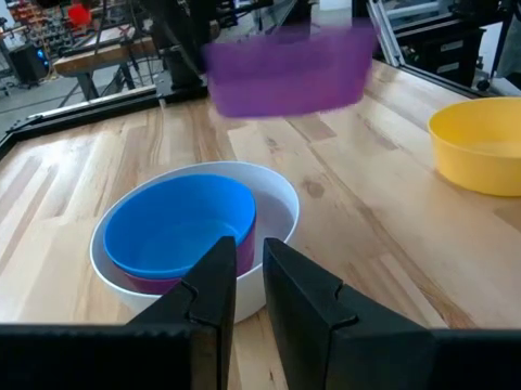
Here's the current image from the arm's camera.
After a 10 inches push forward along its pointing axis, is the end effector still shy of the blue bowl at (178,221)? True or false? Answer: false
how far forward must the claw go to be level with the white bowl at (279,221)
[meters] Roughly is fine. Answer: 0.18
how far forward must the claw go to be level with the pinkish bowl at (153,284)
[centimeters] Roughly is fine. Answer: 11
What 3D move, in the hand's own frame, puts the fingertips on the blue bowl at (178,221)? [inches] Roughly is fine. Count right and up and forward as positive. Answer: -2, -3, 8
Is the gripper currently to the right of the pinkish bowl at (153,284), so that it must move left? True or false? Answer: true
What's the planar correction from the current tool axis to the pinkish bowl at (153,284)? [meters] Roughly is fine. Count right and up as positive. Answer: -0.05, -0.08
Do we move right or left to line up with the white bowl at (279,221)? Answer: right
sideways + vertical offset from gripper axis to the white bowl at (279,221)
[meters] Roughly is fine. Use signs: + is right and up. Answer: 0.04, -0.06
